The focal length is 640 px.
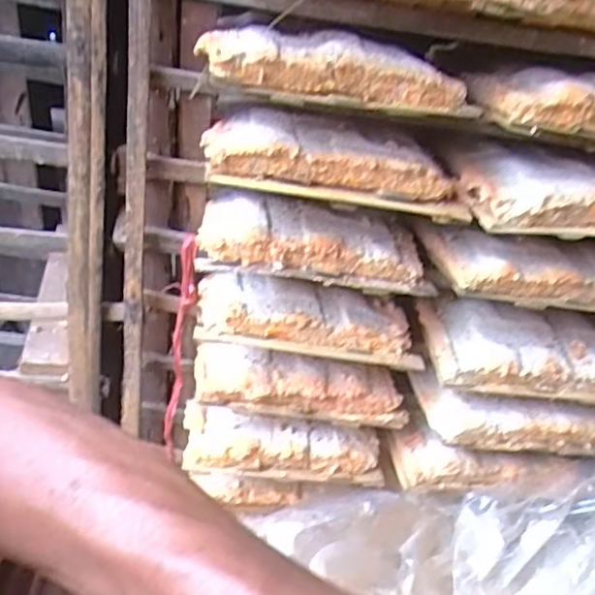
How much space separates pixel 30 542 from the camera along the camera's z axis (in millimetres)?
266

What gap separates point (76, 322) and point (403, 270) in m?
0.371

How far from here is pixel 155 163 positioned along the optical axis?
2.089ft

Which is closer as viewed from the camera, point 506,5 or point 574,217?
point 506,5

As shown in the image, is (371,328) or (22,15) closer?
(371,328)

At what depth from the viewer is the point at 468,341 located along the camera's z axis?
0.672 meters

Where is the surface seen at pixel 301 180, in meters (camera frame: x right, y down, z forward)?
(0.004, -0.104, 0.563)

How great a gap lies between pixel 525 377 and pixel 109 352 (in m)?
0.456

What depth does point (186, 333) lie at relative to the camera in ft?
2.373

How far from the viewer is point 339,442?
2.389 ft

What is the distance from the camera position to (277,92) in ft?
1.701

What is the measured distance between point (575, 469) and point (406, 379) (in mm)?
207

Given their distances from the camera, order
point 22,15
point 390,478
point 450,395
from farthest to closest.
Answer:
1. point 22,15
2. point 390,478
3. point 450,395

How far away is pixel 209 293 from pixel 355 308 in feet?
0.505

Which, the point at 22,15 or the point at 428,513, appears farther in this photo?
the point at 22,15

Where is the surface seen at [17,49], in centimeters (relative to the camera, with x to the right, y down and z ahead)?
(-26.8, -23.7, 60.8)

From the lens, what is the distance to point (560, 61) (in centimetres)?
59.6

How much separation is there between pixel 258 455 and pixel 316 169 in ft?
1.042

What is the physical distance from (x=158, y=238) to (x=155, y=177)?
65 millimetres

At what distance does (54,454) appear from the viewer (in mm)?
269

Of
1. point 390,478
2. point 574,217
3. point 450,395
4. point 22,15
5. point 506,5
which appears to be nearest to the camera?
point 506,5

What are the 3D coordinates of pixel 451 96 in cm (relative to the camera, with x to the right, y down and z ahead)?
(12.9, -16.8, 53.2)

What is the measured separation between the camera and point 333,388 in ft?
2.233
